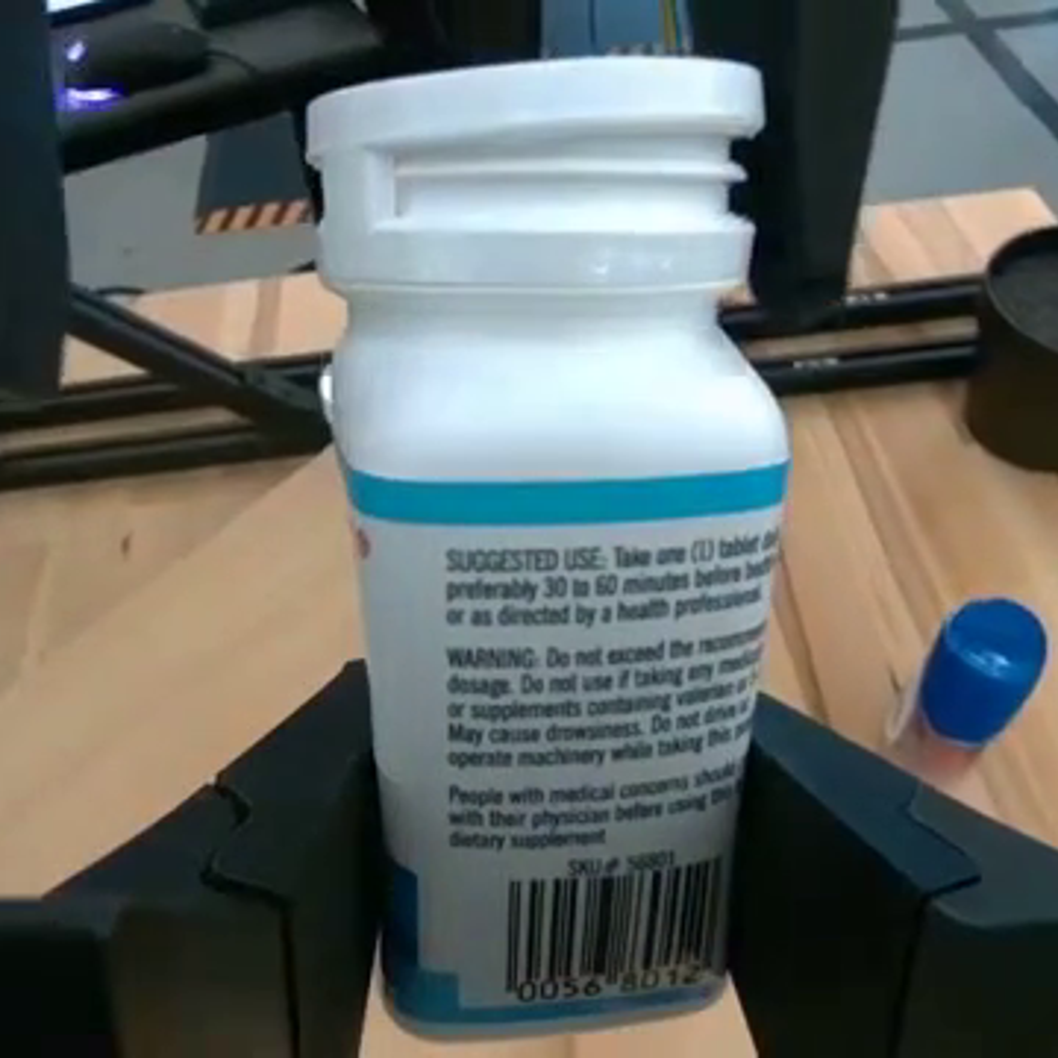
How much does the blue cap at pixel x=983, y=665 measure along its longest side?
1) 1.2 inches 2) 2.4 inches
2)
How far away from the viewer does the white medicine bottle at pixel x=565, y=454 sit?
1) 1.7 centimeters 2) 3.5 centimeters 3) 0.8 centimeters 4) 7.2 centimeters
4)
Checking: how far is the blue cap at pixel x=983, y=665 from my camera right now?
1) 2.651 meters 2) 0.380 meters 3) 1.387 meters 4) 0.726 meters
2)
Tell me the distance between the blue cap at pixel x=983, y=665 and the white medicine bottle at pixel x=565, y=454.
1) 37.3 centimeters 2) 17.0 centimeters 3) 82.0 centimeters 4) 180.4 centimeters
1)
